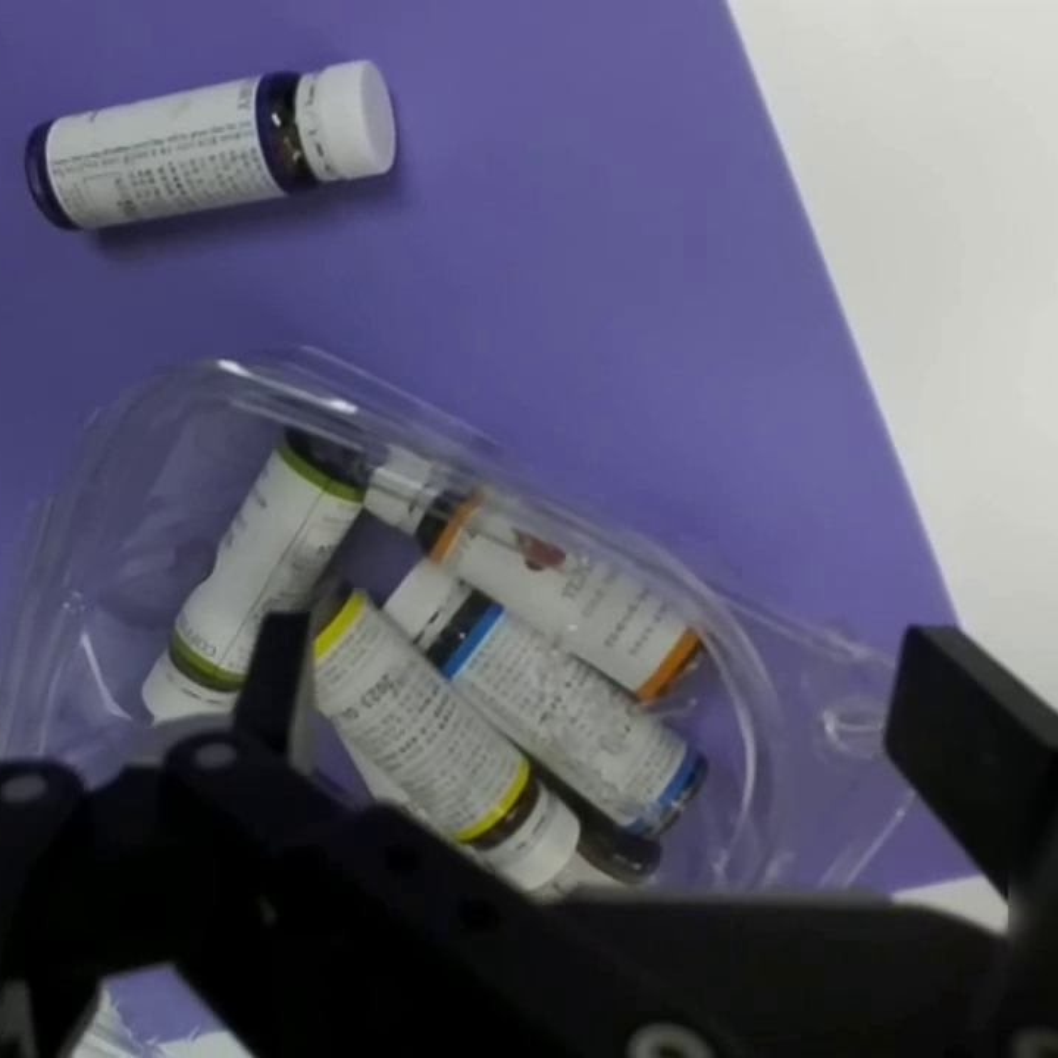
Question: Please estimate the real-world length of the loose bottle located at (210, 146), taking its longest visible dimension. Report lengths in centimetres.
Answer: 8 cm

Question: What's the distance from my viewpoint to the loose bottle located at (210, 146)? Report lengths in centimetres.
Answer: 22 cm

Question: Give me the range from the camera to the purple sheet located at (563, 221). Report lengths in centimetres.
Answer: 23 cm

